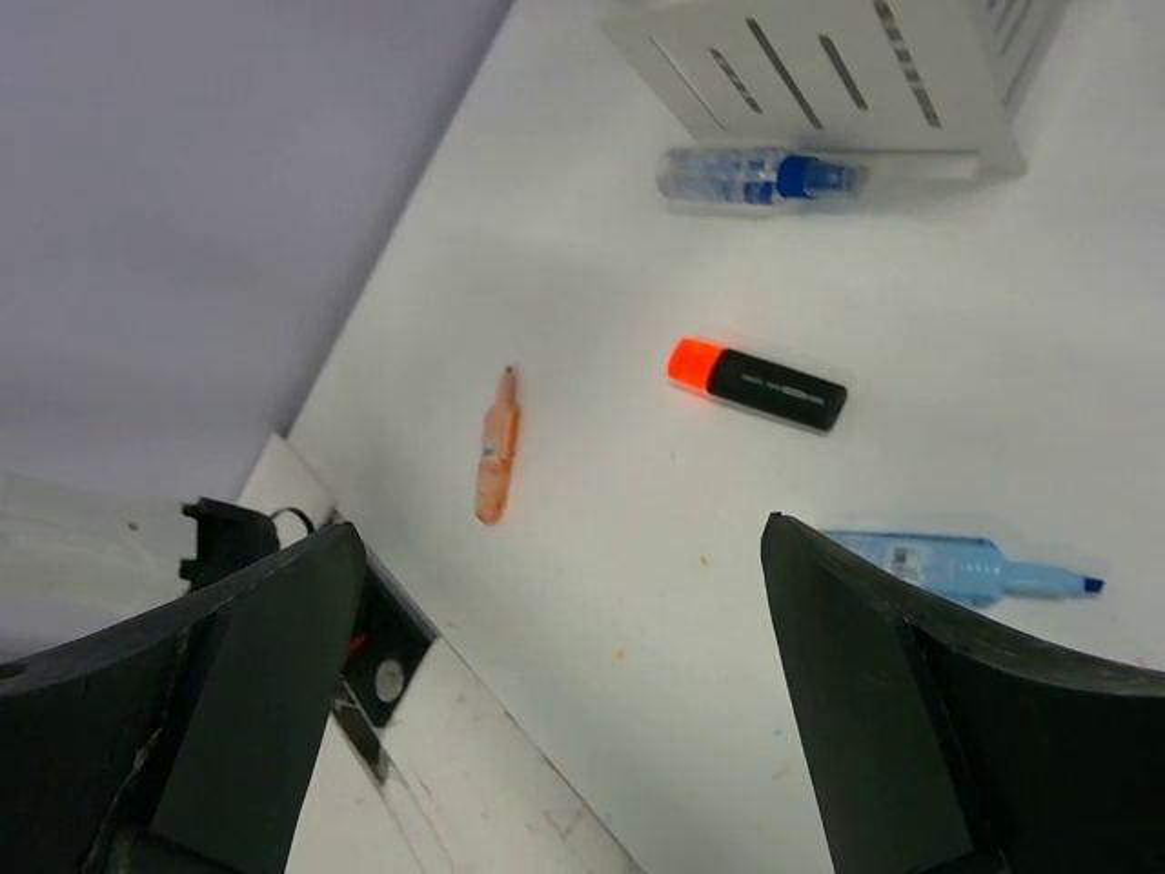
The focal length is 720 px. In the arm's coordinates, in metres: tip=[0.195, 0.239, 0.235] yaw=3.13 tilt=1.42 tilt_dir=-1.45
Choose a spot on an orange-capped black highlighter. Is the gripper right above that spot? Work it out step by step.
Orange-capped black highlighter: at (738, 377)
Where the gripper would land: (913, 680)
Error right in the image: about -0.049 m
Error up in the image: about 0.157 m
Image right, in the arm's axes = (cos(yaw), sin(yaw)) = (cos(3.13), sin(3.13)) = (-1.000, 0.012)
Image up, in the arm's axes = (-sin(yaw), cos(yaw)) = (-0.012, -1.000)
Move = error right * image right + error up * image up = -0.049 * (-1.000, 0.012) + 0.157 * (-0.012, -1.000) = (0.047, -0.158) m
Goal = tip + move = (0.195, 0.239) + (0.047, -0.158) = (0.242, 0.081) m
Length of the move = sqrt(0.047^2 + (-0.158)^2) = 0.165 m
Lined up (within 0.02 m)? 0.165 >= 0.02, so no
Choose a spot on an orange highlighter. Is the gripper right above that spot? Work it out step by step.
Orange highlighter: at (499, 432)
Where the gripper would land: (913, 680)
Error right in the image: about -0.231 m
Error up in the image: about 0.192 m
Image right, in the arm's axes = (cos(yaw), sin(yaw)) = (cos(3.13), sin(3.13)) = (-1.000, 0.012)
Image up, in the arm's axes = (-sin(yaw), cos(yaw)) = (-0.012, -1.000)
Move = error right * image right + error up * image up = -0.231 * (-1.000, 0.012) + 0.192 * (-0.012, -1.000) = (0.229, -0.195) m
Goal = tip + move = (0.195, 0.239) + (0.229, -0.195) = (0.424, 0.044) m
Length of the move = sqrt(0.229^2 + (-0.195)^2) = 0.301 m
Lined up (within 0.02 m)? 0.301 >= 0.02, so no
